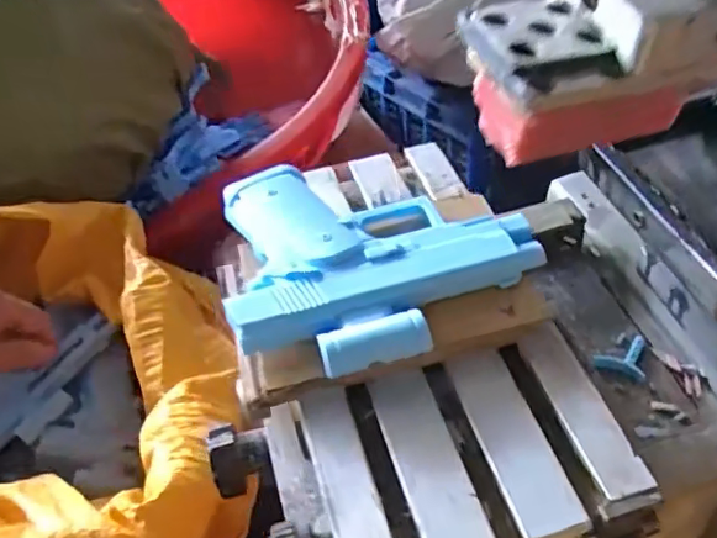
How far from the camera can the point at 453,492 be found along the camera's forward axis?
0.842ft

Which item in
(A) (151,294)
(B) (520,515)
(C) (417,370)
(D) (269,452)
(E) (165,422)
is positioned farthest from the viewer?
(A) (151,294)

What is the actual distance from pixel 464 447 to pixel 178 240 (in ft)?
2.048

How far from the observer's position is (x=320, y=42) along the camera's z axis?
125.7 centimetres

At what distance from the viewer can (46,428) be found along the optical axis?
0.533 meters

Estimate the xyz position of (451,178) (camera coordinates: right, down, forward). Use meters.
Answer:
(0.053, -0.052, 0.391)

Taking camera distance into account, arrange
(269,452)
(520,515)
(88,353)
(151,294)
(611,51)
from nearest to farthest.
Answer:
(611,51), (520,515), (269,452), (151,294), (88,353)

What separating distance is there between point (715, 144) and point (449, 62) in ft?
2.567

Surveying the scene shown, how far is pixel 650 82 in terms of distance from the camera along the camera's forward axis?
222 mm

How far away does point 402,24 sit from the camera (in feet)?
3.463

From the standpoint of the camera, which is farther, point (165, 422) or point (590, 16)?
point (165, 422)

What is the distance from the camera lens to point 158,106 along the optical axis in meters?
0.787

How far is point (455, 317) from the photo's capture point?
0.991 ft

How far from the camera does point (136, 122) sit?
72.4 cm

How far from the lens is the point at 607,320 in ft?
1.272

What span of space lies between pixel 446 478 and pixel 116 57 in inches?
23.00

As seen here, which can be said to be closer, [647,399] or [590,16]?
[590,16]

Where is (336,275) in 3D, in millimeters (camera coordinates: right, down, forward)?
(-10, 3, 299)

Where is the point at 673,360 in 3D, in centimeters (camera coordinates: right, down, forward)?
(17.9, 5.2, 39.0)

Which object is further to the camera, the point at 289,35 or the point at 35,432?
the point at 289,35

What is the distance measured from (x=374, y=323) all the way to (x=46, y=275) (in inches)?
15.74

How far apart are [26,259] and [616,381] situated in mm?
462

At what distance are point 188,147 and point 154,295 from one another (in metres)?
0.397
